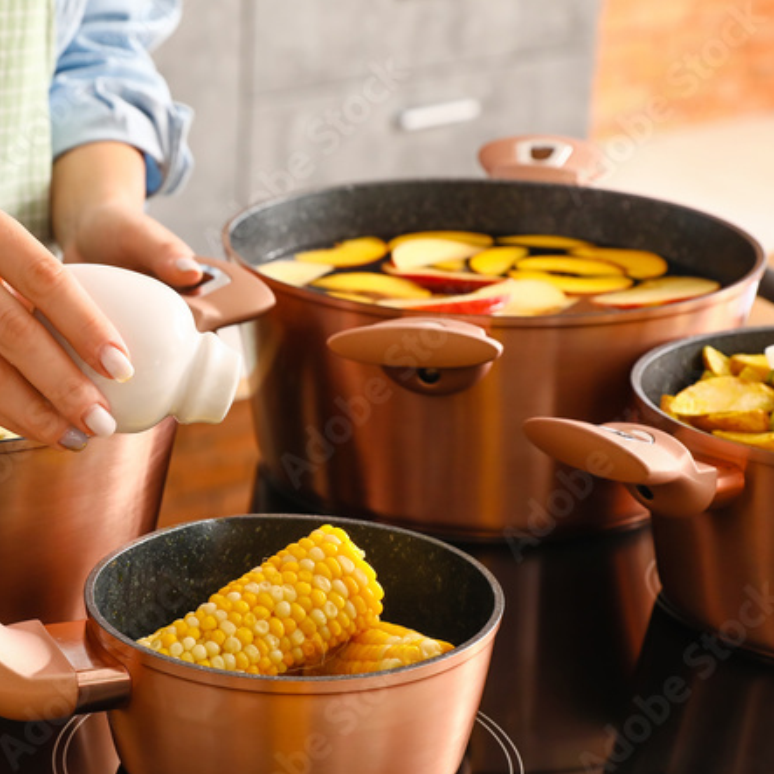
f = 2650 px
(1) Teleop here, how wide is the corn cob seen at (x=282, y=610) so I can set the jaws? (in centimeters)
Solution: 4.3
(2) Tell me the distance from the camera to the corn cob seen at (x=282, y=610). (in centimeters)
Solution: 101.0
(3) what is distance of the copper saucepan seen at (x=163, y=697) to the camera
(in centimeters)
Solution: 98.8
